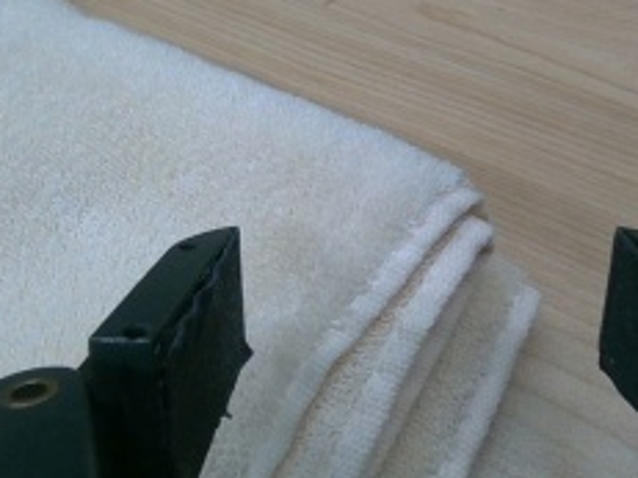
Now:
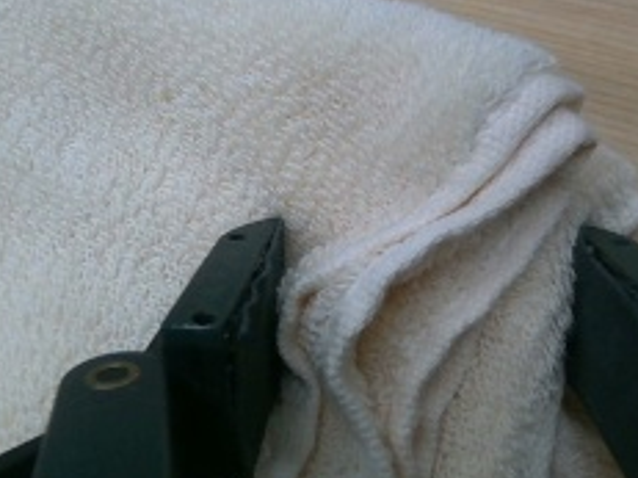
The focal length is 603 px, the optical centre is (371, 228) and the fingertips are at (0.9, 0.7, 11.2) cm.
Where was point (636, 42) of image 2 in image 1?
[528, 172]
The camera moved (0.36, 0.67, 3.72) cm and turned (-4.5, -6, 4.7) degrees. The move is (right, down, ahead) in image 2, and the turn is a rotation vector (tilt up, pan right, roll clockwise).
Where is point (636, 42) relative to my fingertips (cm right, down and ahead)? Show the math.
Match in image 1: (528, 172)
Lens distortion: small
Corrected for the turn = (528, 172) rotated by (4.5, 6, -4.7) degrees = (592, 105)
Disparity in y = 105 - 42 = 63 px
Pixels from centre = 105 - 228 = -123 px
Depth = (focal length · move down - pixels from centre · move ahead) / disparity = (603 · 0.67 - (-123) · 3.72) / 63 = (404.01 - (-457.56)) / 63 = 861.57 / 63 = 13.7 cm
Right of the camera = (x - centre x) · depth / focal length = (636 - 371) · 13.7 / 603 = 6.0 cm
Down from the camera = (y - centre y) · depth / focal length = (42 - 228) · 13.7 / 603 = -4.2 cm
From the fingertips = (right, down, depth) - fingertips = (6.0, -4.2, 13.7) - (0.9, 0.7, 11.2) = (5.1, -4.9, 2.5) cm
Would closing now pinch that exact spot? no
